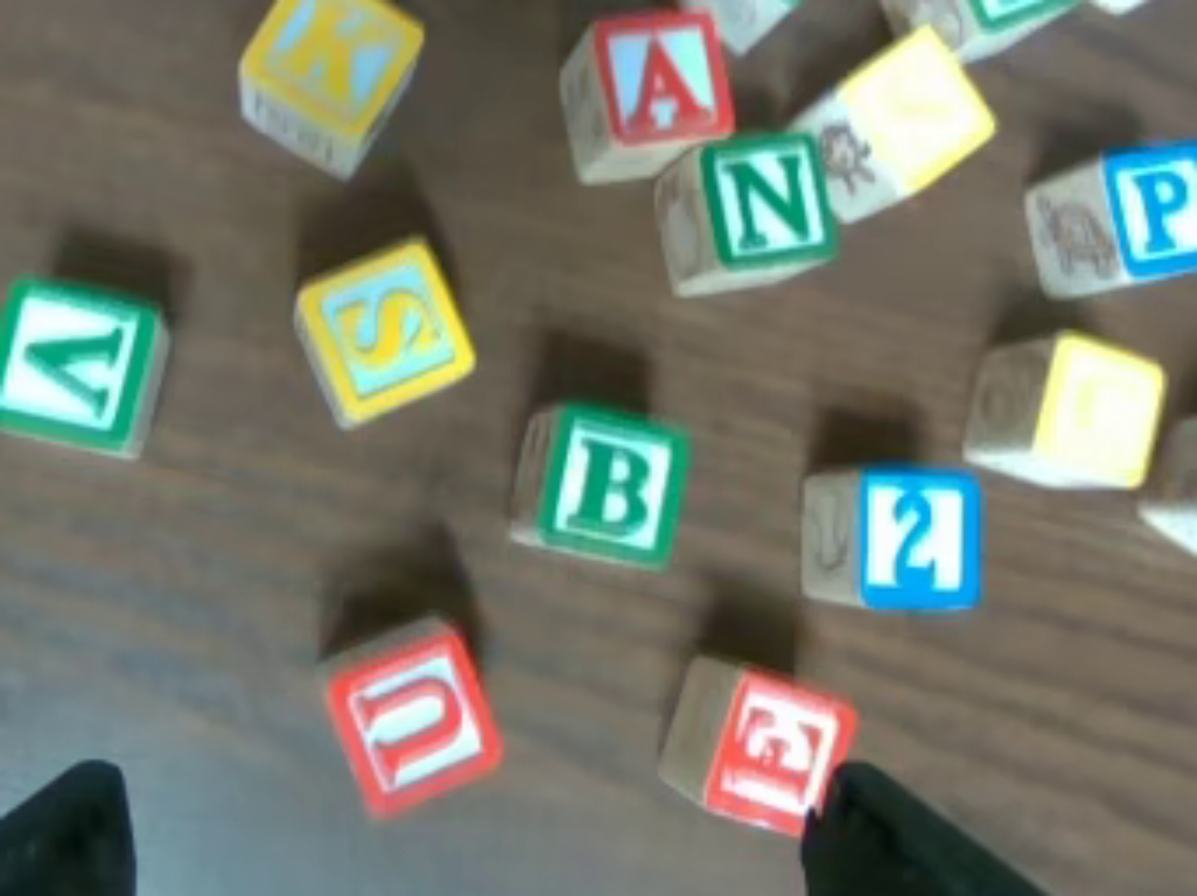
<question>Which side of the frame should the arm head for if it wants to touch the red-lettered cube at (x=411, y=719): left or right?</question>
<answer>left</answer>
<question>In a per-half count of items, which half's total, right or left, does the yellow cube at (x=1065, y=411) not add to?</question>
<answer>left</answer>
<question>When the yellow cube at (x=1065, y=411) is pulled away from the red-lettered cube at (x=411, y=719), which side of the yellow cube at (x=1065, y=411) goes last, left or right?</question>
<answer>left</answer>
